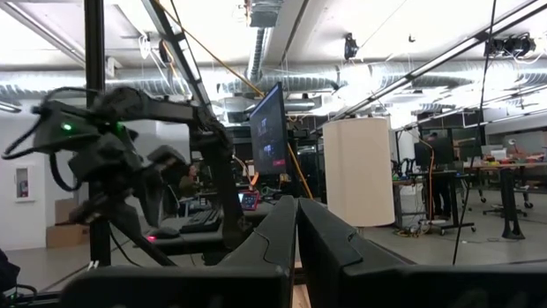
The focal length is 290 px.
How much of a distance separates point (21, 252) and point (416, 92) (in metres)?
6.78

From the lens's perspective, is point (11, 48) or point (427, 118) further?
point (427, 118)

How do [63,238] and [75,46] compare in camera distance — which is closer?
[75,46]

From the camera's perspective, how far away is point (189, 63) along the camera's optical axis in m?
2.85

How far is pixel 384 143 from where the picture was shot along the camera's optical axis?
0.65 metres

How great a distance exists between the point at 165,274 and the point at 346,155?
633mm

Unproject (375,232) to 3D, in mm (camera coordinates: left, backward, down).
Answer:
(-1463, -4083, 1127)

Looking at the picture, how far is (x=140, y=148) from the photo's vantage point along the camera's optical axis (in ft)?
1.49

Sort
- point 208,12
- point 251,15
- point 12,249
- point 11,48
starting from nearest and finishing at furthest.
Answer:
point 251,15 → point 208,12 → point 11,48 → point 12,249

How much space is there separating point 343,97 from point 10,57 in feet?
15.49

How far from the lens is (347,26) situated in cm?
343.7

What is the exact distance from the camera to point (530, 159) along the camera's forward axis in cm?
409.1

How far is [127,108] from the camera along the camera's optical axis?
48.7 centimetres

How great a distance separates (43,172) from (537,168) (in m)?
7.45

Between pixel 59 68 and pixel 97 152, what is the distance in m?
4.59

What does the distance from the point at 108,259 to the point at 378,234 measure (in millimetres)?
3863

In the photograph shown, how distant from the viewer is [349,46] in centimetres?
373.6

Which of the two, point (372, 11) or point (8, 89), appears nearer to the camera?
point (372, 11)

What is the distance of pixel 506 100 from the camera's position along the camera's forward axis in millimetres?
4983

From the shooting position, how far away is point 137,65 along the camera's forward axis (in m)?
3.89

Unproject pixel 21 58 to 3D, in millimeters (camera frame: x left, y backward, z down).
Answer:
(3270, -3674, -1238)

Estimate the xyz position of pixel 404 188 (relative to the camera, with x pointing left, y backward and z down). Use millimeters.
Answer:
(-1986, -4321, 523)

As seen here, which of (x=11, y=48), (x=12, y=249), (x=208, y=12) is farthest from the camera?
(x=12, y=249)
